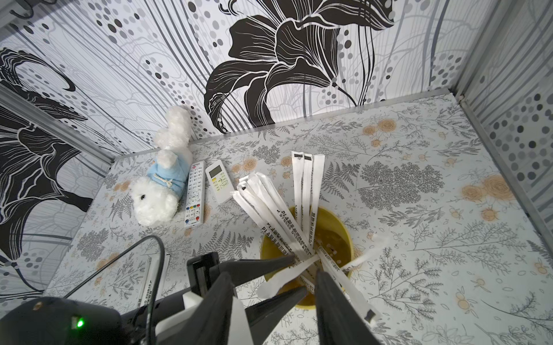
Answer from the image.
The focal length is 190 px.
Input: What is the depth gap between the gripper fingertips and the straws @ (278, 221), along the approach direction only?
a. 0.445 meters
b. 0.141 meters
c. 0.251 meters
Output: b
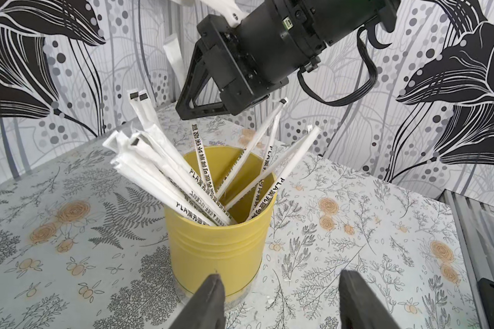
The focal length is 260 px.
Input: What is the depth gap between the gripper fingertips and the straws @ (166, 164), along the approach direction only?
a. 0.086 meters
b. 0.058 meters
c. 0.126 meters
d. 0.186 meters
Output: c
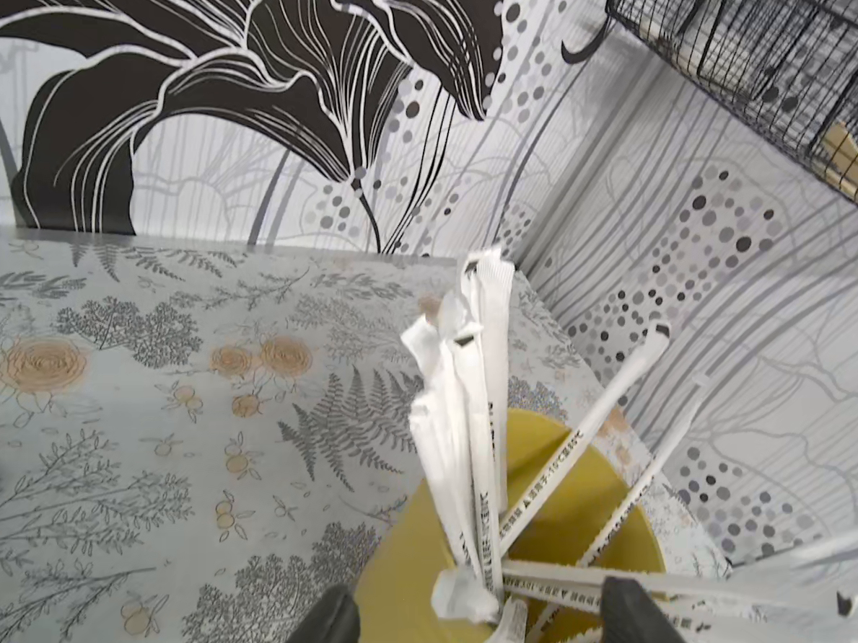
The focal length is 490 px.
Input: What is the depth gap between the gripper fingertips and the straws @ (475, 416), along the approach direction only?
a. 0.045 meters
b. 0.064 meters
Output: b
